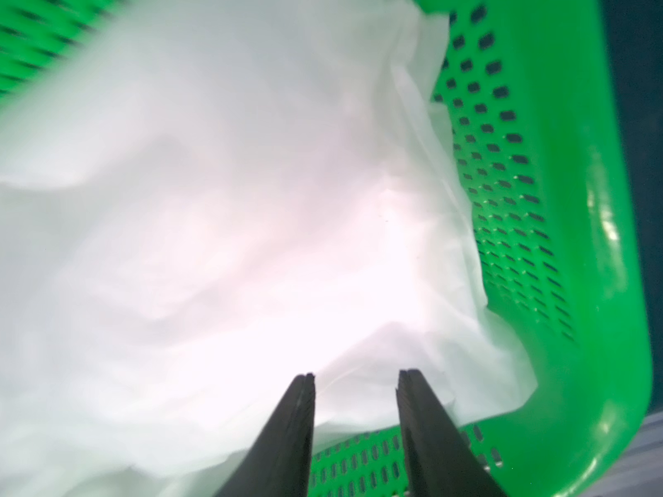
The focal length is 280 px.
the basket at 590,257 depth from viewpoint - 3.6 in.
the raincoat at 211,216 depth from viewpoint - 5.5 in.
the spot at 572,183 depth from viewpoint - 3.4 in.
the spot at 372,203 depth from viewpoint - 5.5 in.
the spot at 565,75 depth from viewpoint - 2.9 in.
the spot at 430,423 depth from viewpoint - 2.7 in.
